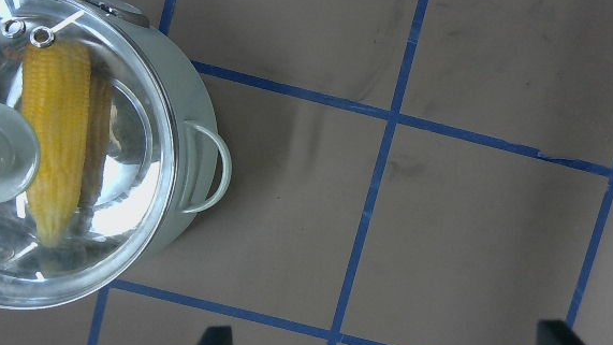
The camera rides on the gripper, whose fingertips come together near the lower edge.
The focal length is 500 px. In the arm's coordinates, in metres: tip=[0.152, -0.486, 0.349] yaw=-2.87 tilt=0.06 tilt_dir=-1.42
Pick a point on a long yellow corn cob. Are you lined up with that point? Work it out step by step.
Long yellow corn cob: at (56, 74)
Spot straight below the gripper: (354, 193)
Gap right in the image ~ -0.246 m
Gap up in the image ~ 0.116 m
Image right, in the arm's axes = (cos(yaw), sin(yaw)) = (cos(-2.87), sin(-2.87)) = (-0.963, -0.268)
Image up, in the arm's axes = (-sin(yaw), cos(yaw)) = (0.268, -0.963)
Move = gap right * image right + gap up * image up = -0.246 * (-0.963, -0.268) + 0.116 * (0.268, -0.963) = (0.268, -0.046) m
Goal = tip + move = (0.152, -0.486) + (0.268, -0.046) = (0.420, -0.532) m
Distance to move = sqrt(0.268**2 + (-0.046)**2) = 0.272 m
Lined up (within 0.02 m)? 0.272 >= 0.02, so no
